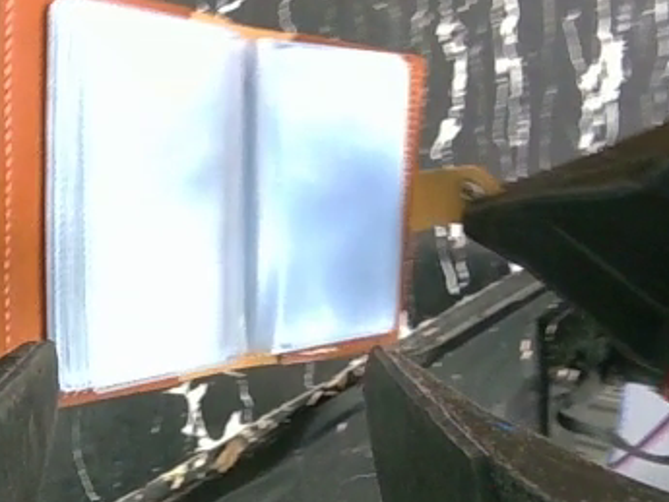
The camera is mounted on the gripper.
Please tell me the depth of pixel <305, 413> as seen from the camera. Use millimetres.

Depth: 277 mm.

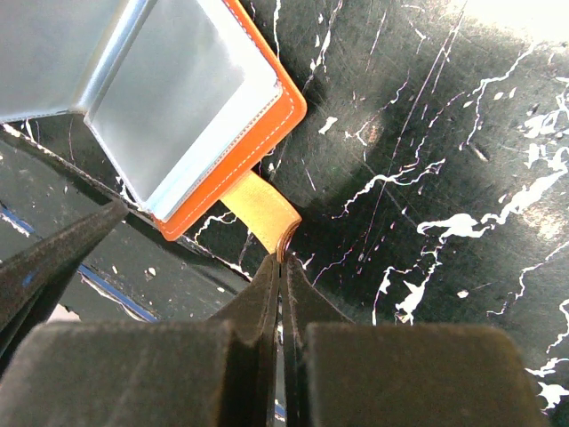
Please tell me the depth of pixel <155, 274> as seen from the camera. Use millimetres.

Depth: 224 mm.

